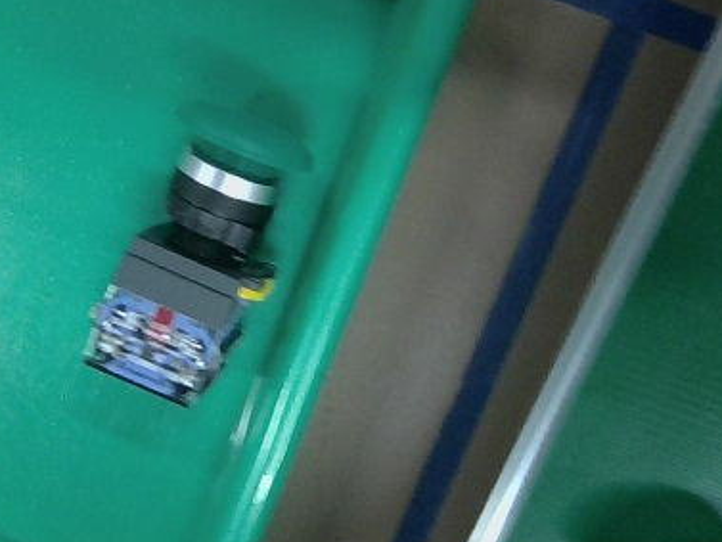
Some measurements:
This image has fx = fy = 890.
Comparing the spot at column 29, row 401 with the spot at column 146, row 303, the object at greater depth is the spot at column 29, row 401.
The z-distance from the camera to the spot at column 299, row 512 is 275 millimetres.
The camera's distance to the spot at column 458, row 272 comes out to 259 millimetres.
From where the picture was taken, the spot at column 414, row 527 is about 270 millimetres away.
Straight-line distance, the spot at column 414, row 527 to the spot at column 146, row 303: 106 millimetres.
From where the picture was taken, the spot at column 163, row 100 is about 263 millimetres away.
